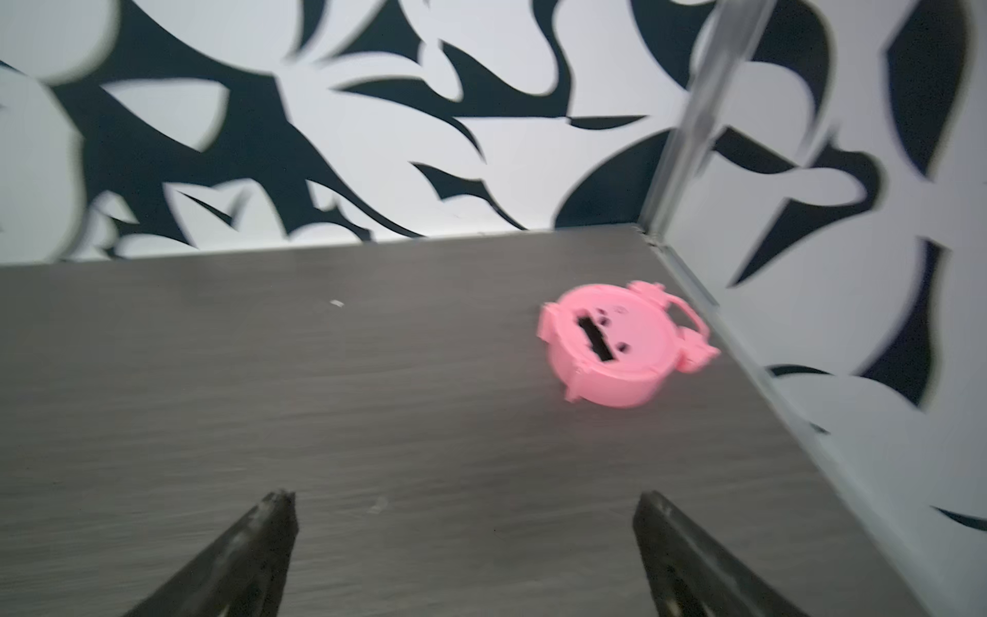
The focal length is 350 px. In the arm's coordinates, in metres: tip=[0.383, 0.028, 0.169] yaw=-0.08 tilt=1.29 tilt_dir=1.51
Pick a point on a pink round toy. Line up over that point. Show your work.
Pink round toy: at (614, 348)
Where the gripper would land: (495, 616)
Offset right in the picture ≈ 0.102 m
Offset up in the picture ≈ 0.155 m
Picture right, in the arm's axes = (cos(yaw), sin(yaw)) = (cos(-0.08), sin(-0.08)) = (0.997, -0.080)
Picture up, in the arm's axes = (-sin(yaw), cos(yaw)) = (0.080, 0.997)
Move = offset right × picture right + offset up × picture up = 0.102 × (0.997, -0.080) + 0.155 × (0.080, 0.997) = (0.114, 0.146) m
Goal = tip + move = (0.383, 0.028) + (0.114, 0.146) = (0.497, 0.174) m
Distance to move = √(0.114² + 0.146²) = 0.185 m
Lined up before moving (within 0.02 m)? 0.185 ≥ 0.02, so no
